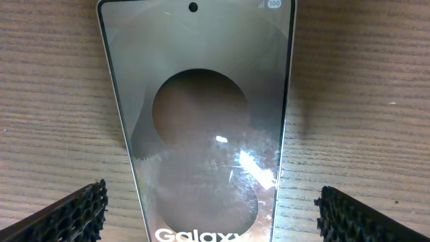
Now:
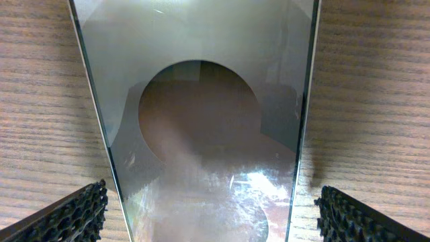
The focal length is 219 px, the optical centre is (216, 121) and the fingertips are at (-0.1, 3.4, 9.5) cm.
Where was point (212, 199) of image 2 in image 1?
[212, 181]
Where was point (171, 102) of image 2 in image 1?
[179, 101]
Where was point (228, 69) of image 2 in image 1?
[223, 75]
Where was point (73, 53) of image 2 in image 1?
[100, 62]
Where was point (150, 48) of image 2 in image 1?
[162, 59]
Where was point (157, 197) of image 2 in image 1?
[165, 179]
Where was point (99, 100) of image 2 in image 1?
[120, 100]
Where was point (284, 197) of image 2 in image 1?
[270, 179]
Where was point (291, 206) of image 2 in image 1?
[276, 186]
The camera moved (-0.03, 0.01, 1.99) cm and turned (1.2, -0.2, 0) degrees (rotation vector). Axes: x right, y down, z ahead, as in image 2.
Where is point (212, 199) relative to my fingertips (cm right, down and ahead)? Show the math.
In image 1: (212, 181)
Lens distortion: small, but the shift is too small to rely on once the turn is undone
Estimated depth ≈ 10.0 cm
Right of the camera = (x − centre x) × depth ÷ focal length = (212 − 216) × 10.0 ÷ 219 = -0.2 cm
Down from the camera = (y − centre y) × depth ÷ focal length = (199 − 121) × 10.0 ÷ 219 = 3.6 cm
From the fingertips = (right, down, depth) − fingertips = (-0.2, 3.6, 10.0) − (-0.1, 3.4, 9.5) = (-0.1, 0.2, 0.5) cm
If I closed now, would that point be between the fingertips? yes
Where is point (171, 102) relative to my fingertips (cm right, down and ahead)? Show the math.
In image 1: (179, 101)
Lens distortion: small
Corrected for the turn = (179, 101) rotated by (-1.2, 0.2, 0) degrees = (180, 106)
Disparity in x = 180 − 171 = 9 px, too small to triangulate
Estimated depth ≈ 8.3 cm
Right of the camera = (x − centre x) × depth ÷ focal length = (171 − 216) × 8.3 ÷ 219 = -1.7 cm
Down from the camera = (y − centre y) × depth ÷ focal length = (102 − 121) × 8.3 ÷ 219 = -0.7 cm
From the fingertips = (right, down, depth) − fingertips = (-1.7, -0.7, 8.3) − (-0.1, 3.4, 9.5) = (-1.6, -4.1, -1.2) cm
If I closed now, would that point be between the fingertips? no
